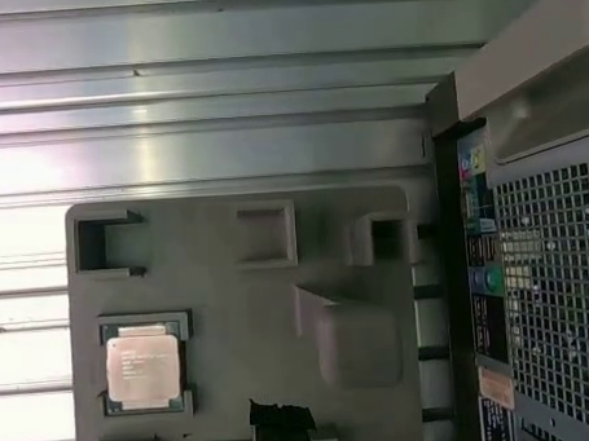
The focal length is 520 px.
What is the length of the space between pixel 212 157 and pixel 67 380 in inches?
6.69

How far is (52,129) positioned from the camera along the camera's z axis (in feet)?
1.048

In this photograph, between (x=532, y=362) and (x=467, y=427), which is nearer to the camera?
(x=532, y=362)

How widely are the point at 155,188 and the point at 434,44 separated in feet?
0.677

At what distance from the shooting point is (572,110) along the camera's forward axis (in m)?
0.217

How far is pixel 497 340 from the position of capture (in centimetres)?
29.7

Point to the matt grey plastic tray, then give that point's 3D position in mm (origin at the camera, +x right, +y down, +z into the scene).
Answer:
[225, 290], at (-43, 44, 318)

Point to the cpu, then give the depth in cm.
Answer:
[144,367], 29.6 cm

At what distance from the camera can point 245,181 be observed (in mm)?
332

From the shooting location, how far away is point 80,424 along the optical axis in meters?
0.302

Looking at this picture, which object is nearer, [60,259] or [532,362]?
[532,362]

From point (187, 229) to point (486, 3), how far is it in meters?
0.249

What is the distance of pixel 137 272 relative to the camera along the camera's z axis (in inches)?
11.86

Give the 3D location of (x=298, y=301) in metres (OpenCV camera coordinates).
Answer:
(0.002, 0.051, 0.323)

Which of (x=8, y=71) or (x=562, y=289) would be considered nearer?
(x=562, y=289)

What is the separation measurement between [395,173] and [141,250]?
0.171 meters

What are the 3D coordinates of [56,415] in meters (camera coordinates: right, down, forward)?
(-0.150, 0.124, 0.308)

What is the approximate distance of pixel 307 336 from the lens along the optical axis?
32.3 centimetres

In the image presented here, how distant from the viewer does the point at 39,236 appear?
313 millimetres

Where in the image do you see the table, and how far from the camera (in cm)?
(161, 70), 33.0 cm
